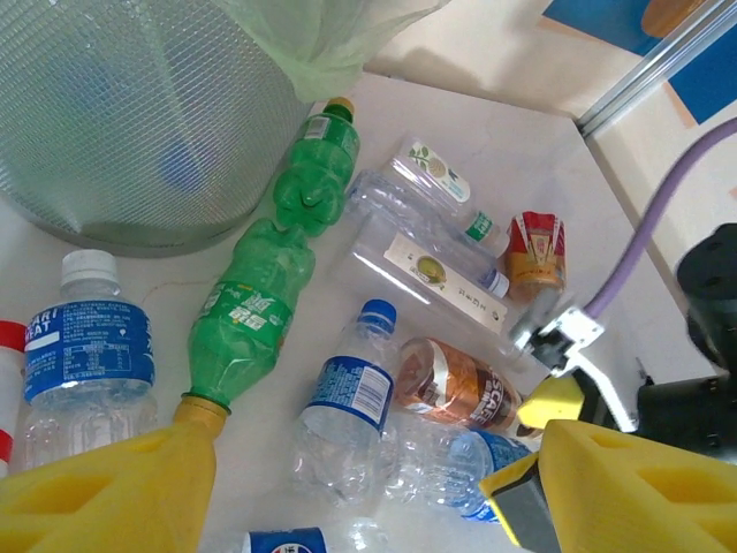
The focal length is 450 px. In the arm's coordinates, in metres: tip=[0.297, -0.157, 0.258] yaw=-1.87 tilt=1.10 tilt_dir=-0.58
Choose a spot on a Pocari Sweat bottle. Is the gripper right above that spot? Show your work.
Pocari Sweat bottle: at (88, 345)
Spot straight below the gripper: (194, 528)
Offset right in the picture ≈ -0.080 m
Offset up in the picture ≈ 0.080 m
Picture right, in the arm's axes = (cos(yaw), sin(yaw)) = (cos(-1.87), sin(-1.87)) = (-0.295, -0.956)
Picture up, in the arm's axes = (-sin(yaw), cos(yaw)) = (0.956, -0.295)
Move = offset right × picture right + offset up × picture up = -0.080 × (-0.295, -0.956) + 0.080 × (0.956, -0.295) = (0.100, 0.053) m
Target = tip + move = (0.297, -0.157) + (0.100, 0.053) = (0.397, -0.104) m
Distance to move = √(0.100² + 0.053²) = 0.113 m
Lined up (within 0.02 m)? 0.113 ≥ 0.02, so no
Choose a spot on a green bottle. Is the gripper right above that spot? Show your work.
Green bottle: at (242, 325)
Spot straight below the gripper: (194, 528)
Offset right in the picture ≈ -0.001 m
Offset up in the picture ≈ 0.109 m
Picture right, in the arm's axes = (cos(yaw), sin(yaw)) = (cos(-1.87), sin(-1.87)) = (-0.295, -0.956)
Picture up, in the arm's axes = (-sin(yaw), cos(yaw)) = (0.956, -0.295)
Move = offset right × picture right + offset up × picture up = -0.001 × (-0.295, -0.956) + 0.109 × (0.956, -0.295) = (0.104, -0.031) m
Target = tip + move = (0.297, -0.157) + (0.104, -0.031) = (0.401, -0.188) m
Distance to move = √(0.104² + (-0.031)²) = 0.109 m
Lined up (within 0.02 m)? 0.109 ≥ 0.02, so no
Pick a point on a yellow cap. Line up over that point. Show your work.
Yellow cap: at (196, 409)
Spot straight below the gripper: (194, 528)
Offset right in the picture ≈ -0.017 m
Offset up in the picture ≈ 0.060 m
Picture right, in the arm's axes = (cos(yaw), sin(yaw)) = (cos(-1.87), sin(-1.87)) = (-0.295, -0.956)
Picture up, in the arm's axes = (-sin(yaw), cos(yaw)) = (0.956, -0.295)
Move = offset right × picture right + offset up × picture up = -0.017 × (-0.295, -0.956) + 0.060 × (0.956, -0.295) = (0.062, -0.001) m
Target = tip + move = (0.297, -0.157) + (0.062, -0.001) = (0.359, -0.158) m
Distance to move = √(0.062² + (-0.001)²) = 0.062 m
Lined up before the move (within 0.02 m)? 0.062 ≥ 0.02, so no
